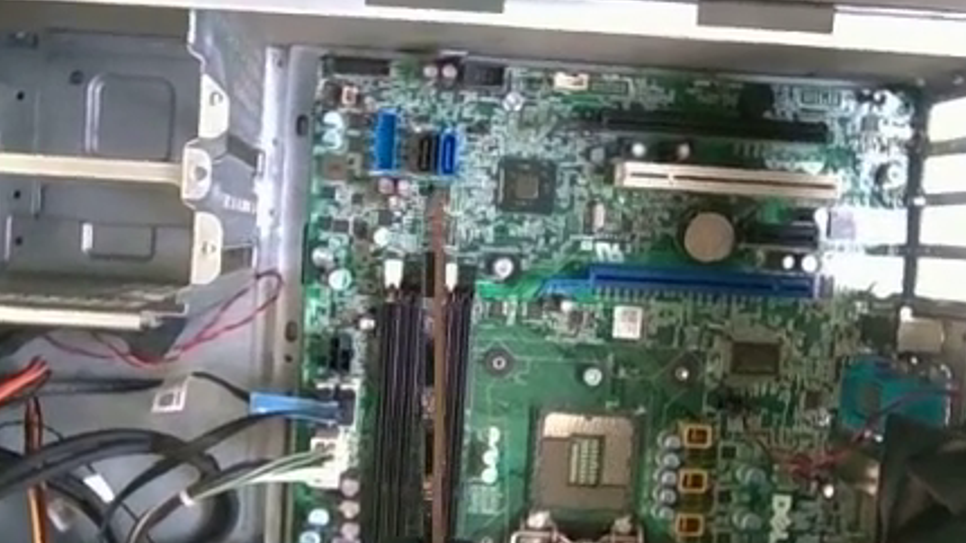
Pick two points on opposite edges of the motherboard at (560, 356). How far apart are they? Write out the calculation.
Actual size ≈ 22.9 cm
Edges: (306, 343), (874, 374)
Size in pixels = √((874 - 306)² + (374 - 343)²) = 569 px
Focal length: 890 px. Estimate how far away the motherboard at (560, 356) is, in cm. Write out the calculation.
Distance = focal length · actual size / size in pixels = 890 · 22.9 / 569 = 35.8 cm
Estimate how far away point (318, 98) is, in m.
0.352
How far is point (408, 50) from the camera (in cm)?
34.5
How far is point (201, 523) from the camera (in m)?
0.376
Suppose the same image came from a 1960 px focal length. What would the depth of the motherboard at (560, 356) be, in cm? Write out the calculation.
Distance = focal length · actual size / size in pixels = 1960 · 22.9 / 569 = 78.9 cm
